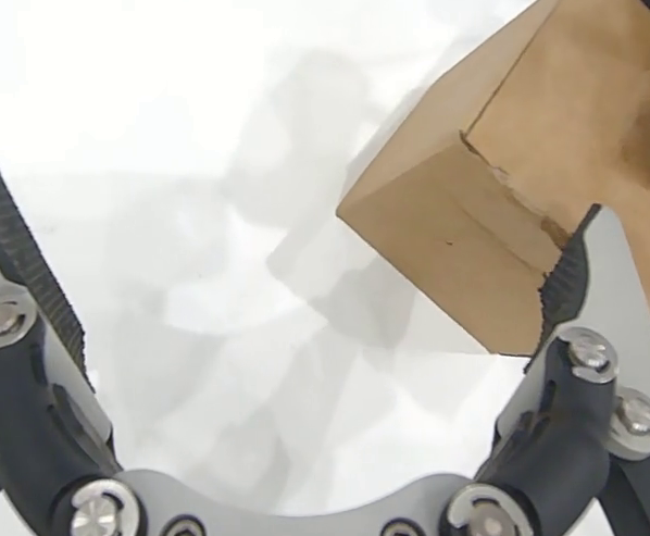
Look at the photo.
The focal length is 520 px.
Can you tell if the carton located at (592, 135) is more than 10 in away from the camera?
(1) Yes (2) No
(2)
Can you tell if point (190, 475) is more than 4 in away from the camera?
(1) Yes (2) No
(1)
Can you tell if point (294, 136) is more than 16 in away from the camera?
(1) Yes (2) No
(2)
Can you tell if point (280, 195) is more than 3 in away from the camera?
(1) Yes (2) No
(1)
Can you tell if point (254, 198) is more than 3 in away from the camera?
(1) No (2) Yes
(2)
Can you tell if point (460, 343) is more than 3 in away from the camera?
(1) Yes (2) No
(1)
